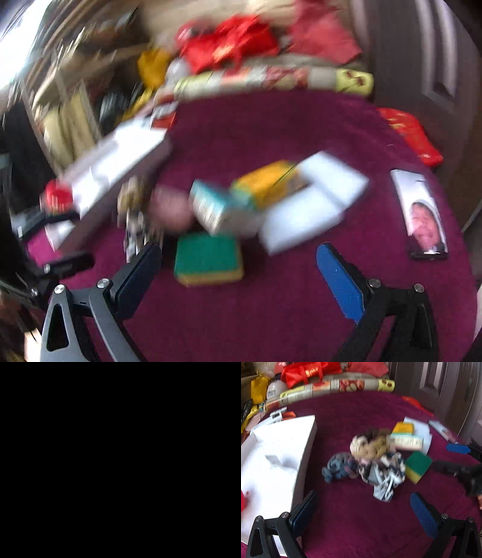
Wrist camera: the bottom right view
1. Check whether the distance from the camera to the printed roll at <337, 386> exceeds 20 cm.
yes
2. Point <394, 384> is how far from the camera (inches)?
24.8 in
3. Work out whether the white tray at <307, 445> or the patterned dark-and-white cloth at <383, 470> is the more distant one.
the white tray
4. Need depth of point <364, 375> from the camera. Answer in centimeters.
60.1 cm
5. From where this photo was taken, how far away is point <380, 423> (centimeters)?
32.1 cm
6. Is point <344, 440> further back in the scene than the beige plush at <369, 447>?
yes
